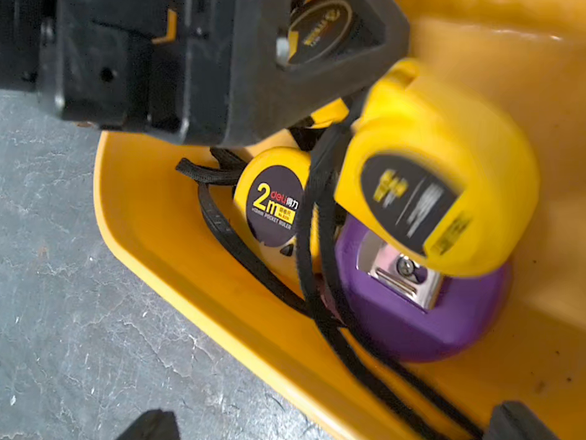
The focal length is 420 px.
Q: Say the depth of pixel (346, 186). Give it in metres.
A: 0.144
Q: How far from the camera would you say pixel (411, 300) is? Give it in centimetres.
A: 15.1
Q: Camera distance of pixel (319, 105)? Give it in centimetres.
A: 12.3
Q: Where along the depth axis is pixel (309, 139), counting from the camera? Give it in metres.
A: 0.192
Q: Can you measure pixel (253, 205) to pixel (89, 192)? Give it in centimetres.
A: 20.2
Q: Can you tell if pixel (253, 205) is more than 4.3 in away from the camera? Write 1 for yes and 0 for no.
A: 1
